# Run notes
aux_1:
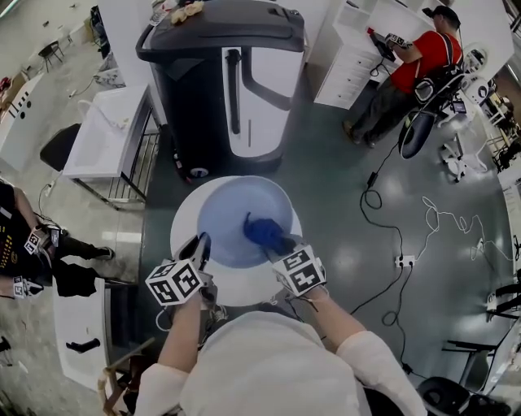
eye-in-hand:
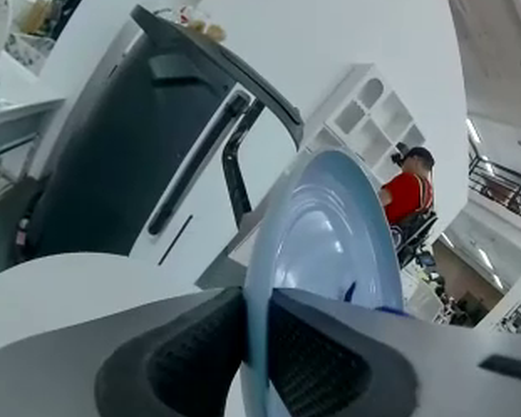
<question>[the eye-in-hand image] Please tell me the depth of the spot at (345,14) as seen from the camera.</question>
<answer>167.2 centimetres</answer>
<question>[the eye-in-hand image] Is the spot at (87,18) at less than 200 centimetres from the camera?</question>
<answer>yes</answer>
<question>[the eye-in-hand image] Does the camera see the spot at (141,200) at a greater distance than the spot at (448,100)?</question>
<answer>no</answer>
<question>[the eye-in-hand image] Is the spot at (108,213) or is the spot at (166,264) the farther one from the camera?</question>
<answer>the spot at (166,264)</answer>
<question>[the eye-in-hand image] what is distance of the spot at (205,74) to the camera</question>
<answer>60.5 centimetres</answer>
